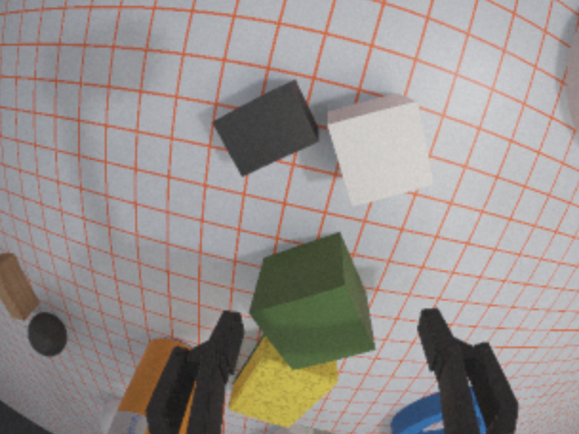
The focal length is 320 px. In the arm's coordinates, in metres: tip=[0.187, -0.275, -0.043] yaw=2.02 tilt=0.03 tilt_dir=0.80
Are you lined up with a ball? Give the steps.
Ball: pixel (46, 334)
Going straight down, the gripper lands at: (329, 268)
Gap right in the picture ~ -0.250 m
Gap up in the picture ~ -0.064 m
Picture right, in the arm's axes = (cos(yaw), sin(yaw)) = (cos(2.02), sin(2.02)) = (-0.434, 0.901)
Picture up, in the arm's axes = (-sin(yaw), cos(yaw)) = (-0.901, -0.434)
Move = gap right * picture right + gap up * picture up = -0.250 * (-0.434, 0.901) + (-0.064) * (-0.901, -0.434) = (0.166, -0.197) m
Target = tip + move = (0.187, -0.275) + (0.166, -0.197) = (0.353, -0.472) m
Distance to move = sqrt(0.166**2 + (-0.197)**2) = 0.258 m
Lined up (within 0.02 m)? 0.258 >= 0.02, so no
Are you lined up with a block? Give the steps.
Block: pixel (267, 128)
Going straight down, the gripper lands at: (329, 268)
Gap right in the picture ~ -0.025 m
Gap up in the picture ~ 0.091 m
Picture right, in the arm's axes = (cos(yaw), sin(yaw)) = (cos(2.02), sin(2.02)) = (-0.434, 0.901)
Picture up, in the arm's axes = (-sin(yaw), cos(yaw)) = (-0.901, -0.434)
Move = gap right * picture right + gap up * picture up = -0.025 * (-0.434, 0.901) + 0.091 * (-0.901, -0.434) = (-0.071, -0.062) m
Target = tip + move = (0.187, -0.275) + (-0.071, -0.062) = (0.116, -0.337) m
Distance to move = sqrt((-0.071)**2 + (-0.062)**2) = 0.094 m
Lined up (within 0.02 m)? 0.094 >= 0.02, so no
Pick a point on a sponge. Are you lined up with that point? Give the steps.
Sponge: pixel (279, 387)
Going straight down, the gripper lands at: (329, 268)
Gap right in the picture ~ -0.037 m
Gap up in the picture ~ -0.082 m
Picture right, in the arm's axes = (cos(yaw), sin(yaw)) = (cos(2.02), sin(2.02)) = (-0.434, 0.901)
Picture up, in the arm's axes = (-sin(yaw), cos(yaw)) = (-0.901, -0.434)
Move = gap right * picture right + gap up * picture up = -0.037 * (-0.434, 0.901) + (-0.082) * (-0.901, -0.434) = (0.090, 0.002) m
Target = tip + move = (0.187, -0.275) + (0.090, 0.002) = (0.277, -0.273) m
Distance to move = sqrt(0.090**2 + 0.002**2) = 0.090 m
Lined up (within 0.02 m)? 0.090 >= 0.02, so no
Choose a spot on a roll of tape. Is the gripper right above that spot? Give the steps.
Roll of tape: pixel (418, 419)
Going straight down, the gripper lands at: (329, 268)
Gap right in the picture ~ 0.079 m
Gap up in the picture ~ -0.167 m
Picture right, in the arm's axes = (cos(yaw), sin(yaw)) = (cos(2.02), sin(2.02)) = (-0.434, 0.901)
Picture up, in the arm's axes = (-sin(yaw), cos(yaw)) = (-0.901, -0.434)
Move = gap right * picture right + gap up * picture up = 0.079 * (-0.434, 0.901) + (-0.167) * (-0.901, -0.434) = (0.116, 0.144) m
Target = tip + move = (0.187, -0.275) + (0.116, 0.144) = (0.303, -0.131) m
Distance to move = sqrt(0.116**2 + 0.144**2) = 0.185 m
Lined up (within 0.02 m)? 0.185 >= 0.02, so no
